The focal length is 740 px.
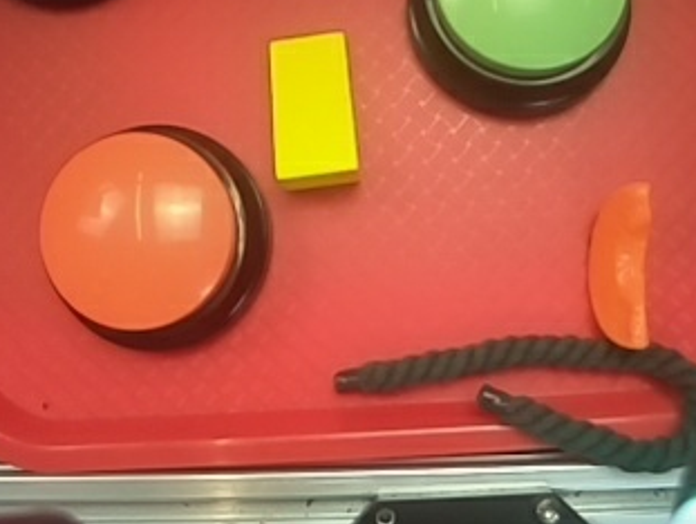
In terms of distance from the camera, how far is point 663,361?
259 millimetres

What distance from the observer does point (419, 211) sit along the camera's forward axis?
0.285 m

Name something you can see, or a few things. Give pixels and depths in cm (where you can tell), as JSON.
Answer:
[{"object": "dark green twisted rope", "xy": [598, 442]}, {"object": "red plastic tray", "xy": [392, 408], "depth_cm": 27.5}, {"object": "yellow wedge block", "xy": [312, 108], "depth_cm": 27.9}]

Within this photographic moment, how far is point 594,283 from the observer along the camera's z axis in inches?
10.61

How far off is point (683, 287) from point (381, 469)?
0.135m

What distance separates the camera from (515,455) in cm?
26.7

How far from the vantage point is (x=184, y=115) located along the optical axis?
294mm

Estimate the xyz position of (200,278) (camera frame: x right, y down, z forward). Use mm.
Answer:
(-51, 6, 259)

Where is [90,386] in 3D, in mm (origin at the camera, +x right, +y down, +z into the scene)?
(-99, 47, 287)

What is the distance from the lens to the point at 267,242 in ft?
0.927

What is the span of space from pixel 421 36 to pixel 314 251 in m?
0.091

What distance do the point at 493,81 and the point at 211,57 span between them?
11.1cm

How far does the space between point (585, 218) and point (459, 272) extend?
53mm

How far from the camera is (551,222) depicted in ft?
0.923

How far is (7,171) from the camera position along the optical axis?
0.975ft
